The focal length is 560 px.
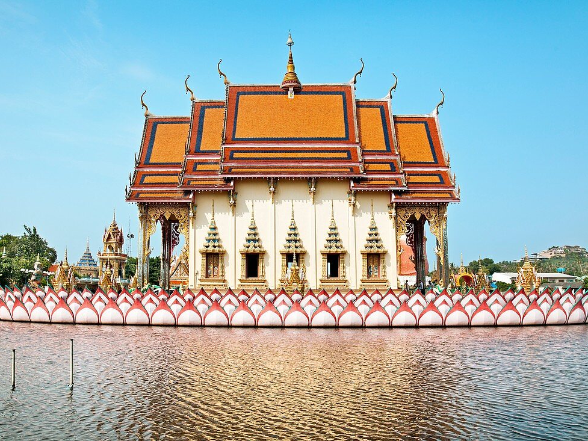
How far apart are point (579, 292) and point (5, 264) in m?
24.9

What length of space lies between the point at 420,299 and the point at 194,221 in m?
11.4

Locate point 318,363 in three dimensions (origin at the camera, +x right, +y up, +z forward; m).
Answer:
(0.48, -2.83, 11.21)

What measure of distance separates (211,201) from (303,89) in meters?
7.85

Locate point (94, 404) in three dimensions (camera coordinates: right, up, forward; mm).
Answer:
(-2885, -2659, 8180)

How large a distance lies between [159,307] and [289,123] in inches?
492

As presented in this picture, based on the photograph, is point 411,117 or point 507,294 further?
point 411,117

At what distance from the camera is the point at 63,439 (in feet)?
21.9

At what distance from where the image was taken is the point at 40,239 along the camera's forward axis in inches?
2055

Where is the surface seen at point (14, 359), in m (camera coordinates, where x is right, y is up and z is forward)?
(-4.35, -2.16, 8.82)

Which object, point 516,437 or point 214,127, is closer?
point 516,437

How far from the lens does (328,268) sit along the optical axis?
85.4 feet

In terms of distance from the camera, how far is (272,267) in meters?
25.0

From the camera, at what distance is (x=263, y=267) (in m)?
25.0

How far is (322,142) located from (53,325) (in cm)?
1399

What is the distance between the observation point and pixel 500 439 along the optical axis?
666 cm

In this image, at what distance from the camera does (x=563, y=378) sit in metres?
9.92

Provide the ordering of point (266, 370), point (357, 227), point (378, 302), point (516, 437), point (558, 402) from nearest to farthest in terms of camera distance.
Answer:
point (516, 437)
point (558, 402)
point (266, 370)
point (378, 302)
point (357, 227)

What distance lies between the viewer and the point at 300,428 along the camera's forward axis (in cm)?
703

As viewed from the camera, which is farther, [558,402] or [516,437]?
[558,402]

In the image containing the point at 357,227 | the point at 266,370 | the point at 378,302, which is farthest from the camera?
the point at 357,227

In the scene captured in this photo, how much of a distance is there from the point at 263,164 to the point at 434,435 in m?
19.5

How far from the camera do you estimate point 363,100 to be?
2864cm
